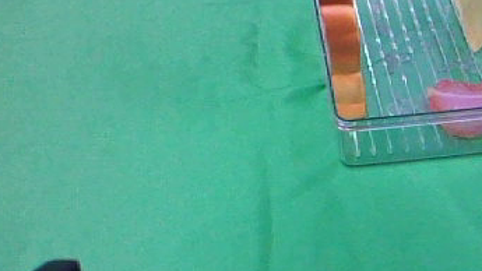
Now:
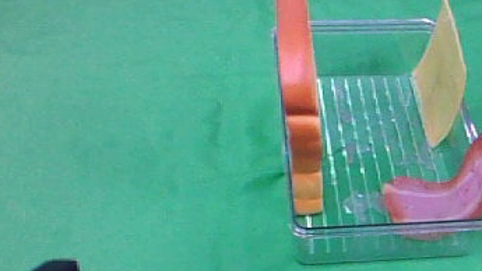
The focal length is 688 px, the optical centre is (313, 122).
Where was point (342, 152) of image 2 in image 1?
[382, 63]
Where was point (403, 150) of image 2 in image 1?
[444, 57]
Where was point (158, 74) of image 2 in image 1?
[193, 3]
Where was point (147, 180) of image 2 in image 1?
[189, 99]
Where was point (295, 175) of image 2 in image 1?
[334, 76]
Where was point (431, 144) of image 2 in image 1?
[473, 49]
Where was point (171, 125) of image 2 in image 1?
[209, 47]
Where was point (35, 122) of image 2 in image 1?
[76, 53]
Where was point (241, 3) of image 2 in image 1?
out of view
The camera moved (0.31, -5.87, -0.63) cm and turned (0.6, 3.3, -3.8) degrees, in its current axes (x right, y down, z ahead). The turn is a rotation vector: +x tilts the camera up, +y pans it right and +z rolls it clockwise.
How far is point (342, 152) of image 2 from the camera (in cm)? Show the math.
Same point in image 1: (382, 63)
Lens distortion: small
With the camera's turn undone = (382, 63) rotated by (-0.6, -3.3, 3.8) degrees = (346, 74)
Disparity in y = 74 − 152 = -78 px
Pixels from centre = 74 − 122 = -48 px
Depth = (focal length × move down − pixels from centre × move ahead) ÷ disparity = (688 × (-5.87) − (-48) × (-0.63)) ÷ (-78) = (-4038.56 − 30.24) ÷ (-78) = -4068.8 ÷ (-78) = 52.2 cm
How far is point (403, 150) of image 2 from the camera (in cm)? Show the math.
Same point in image 1: (444, 57)
Lens distortion: small
With the camera's turn undone = (444, 57) rotated by (-0.6, -3.3, 3.8) degrees = (407, 72)
Disparity in y = 72 − 150 = -78 px
Pixels from centre = 72 − 122 = -50 px
Depth = (focal length × move down − pixels from centre × move ahead) ÷ disparity = (688 × (-5.87) − (-50) × (-0.63)) ÷ (-78) = (-4038.56 − 31.5) ÷ (-78) = -4070.06 ÷ (-78) = 52.2 cm
